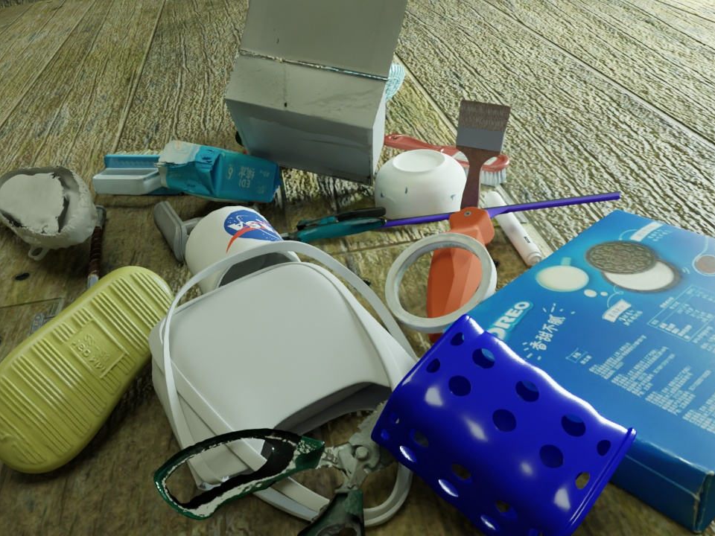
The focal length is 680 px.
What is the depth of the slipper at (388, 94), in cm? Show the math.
Edges: (241, 145), (405, 76)
Actual size across the line of sight ~ 25.6 cm
Size in pixels = sqrt((405 - 241)**2 + (145 - 76)**2) = 178 px
Depth = focal length * actual size / size in pixels = 680 * 25.6 / 178 = 97.8 cm
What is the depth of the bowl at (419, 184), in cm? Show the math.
Edges: (373, 183), (465, 183)
Actual size across the line of sight ~ 10.4 cm
Size in pixels = 465 - 373 = 92 px
Depth = focal length * actual size / size in pixels = 680 * 10.4 / 92 = 76.9 cm
